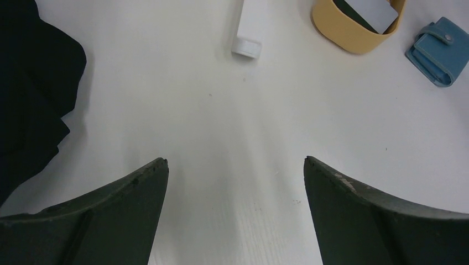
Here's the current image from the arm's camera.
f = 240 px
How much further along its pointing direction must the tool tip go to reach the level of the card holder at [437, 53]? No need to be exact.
21 centimetres or so.
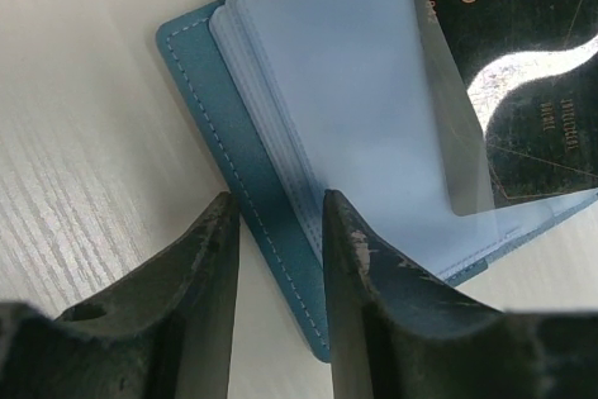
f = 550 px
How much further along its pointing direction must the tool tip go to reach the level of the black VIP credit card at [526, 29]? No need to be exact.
4 centimetres or so.
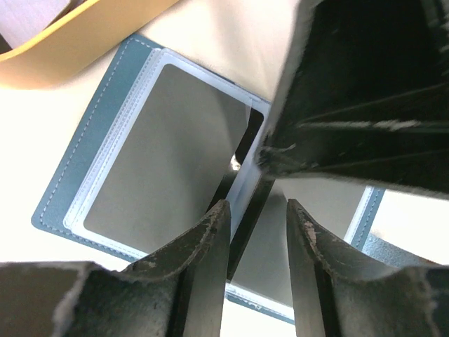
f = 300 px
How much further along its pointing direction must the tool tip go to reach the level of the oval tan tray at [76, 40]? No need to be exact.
3 centimetres or so.
